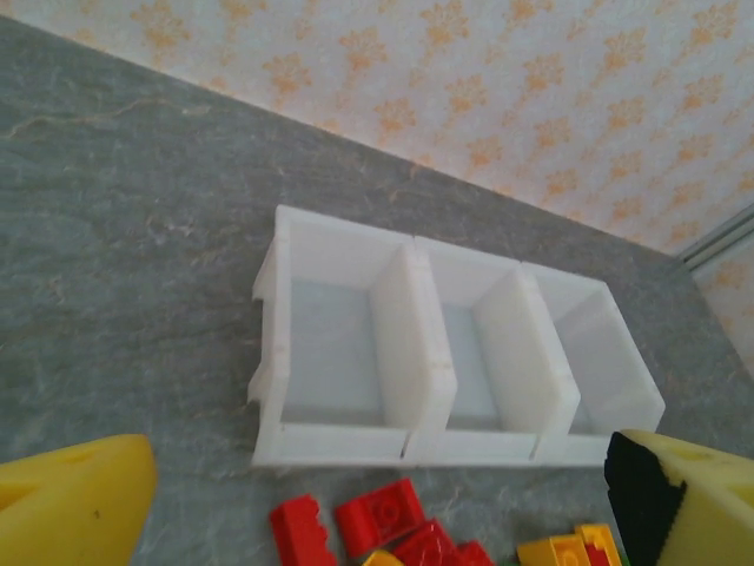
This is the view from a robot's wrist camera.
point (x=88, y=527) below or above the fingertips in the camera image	below
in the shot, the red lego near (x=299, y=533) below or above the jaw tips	below
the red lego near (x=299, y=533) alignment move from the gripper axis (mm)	left by 46, then down by 182
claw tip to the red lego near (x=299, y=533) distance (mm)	219
